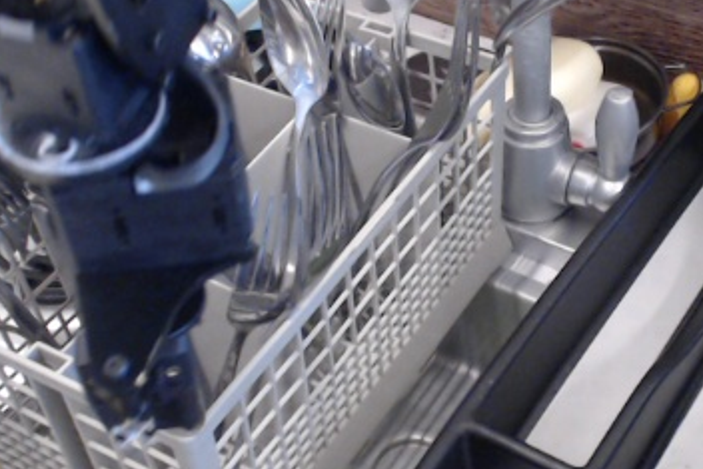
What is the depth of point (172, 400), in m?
0.35
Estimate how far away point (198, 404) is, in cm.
34.6
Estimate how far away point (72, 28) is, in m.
0.26
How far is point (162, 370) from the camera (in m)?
0.32
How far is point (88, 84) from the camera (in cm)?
27.0
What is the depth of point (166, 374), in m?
0.33
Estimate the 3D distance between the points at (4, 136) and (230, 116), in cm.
5.2
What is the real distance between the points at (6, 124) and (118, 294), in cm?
5.2
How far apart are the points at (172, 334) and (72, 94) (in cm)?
7.7
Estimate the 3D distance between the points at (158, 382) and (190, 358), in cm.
1.1
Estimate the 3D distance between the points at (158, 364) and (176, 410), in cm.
3.7
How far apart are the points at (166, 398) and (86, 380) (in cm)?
3.2
